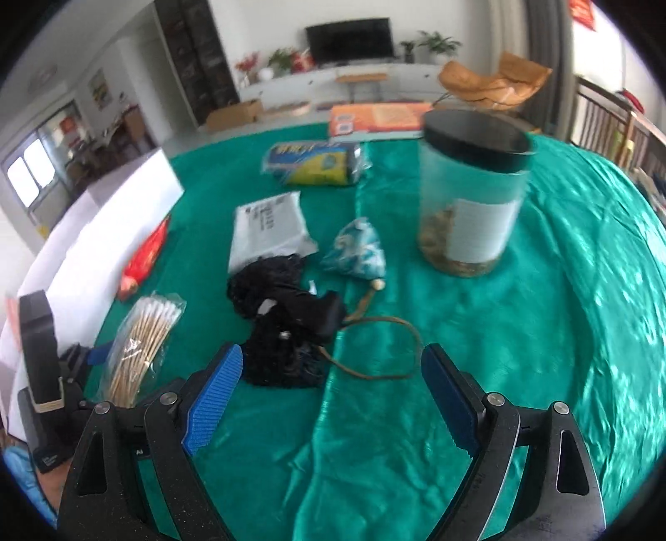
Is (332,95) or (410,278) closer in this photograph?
(410,278)

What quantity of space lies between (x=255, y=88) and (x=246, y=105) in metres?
0.333

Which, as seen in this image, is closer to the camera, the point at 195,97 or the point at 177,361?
the point at 177,361

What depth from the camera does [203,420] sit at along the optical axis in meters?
0.066

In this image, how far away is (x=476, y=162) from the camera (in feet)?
0.401

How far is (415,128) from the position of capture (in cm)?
35.5

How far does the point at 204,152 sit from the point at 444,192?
0.581 meters

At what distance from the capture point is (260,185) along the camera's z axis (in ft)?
1.134

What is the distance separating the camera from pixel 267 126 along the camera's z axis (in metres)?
2.111

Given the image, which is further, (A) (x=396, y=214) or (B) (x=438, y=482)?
(A) (x=396, y=214)

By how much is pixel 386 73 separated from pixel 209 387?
2.773 meters

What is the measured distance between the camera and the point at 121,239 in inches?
10.79

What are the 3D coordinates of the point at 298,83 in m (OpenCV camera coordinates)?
(-0.326, -2.010, 2.135)

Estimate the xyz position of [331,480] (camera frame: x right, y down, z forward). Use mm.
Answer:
(1, 127, 123)

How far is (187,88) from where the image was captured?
2.277 m

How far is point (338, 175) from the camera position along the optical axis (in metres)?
0.279

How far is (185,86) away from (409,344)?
3770 millimetres

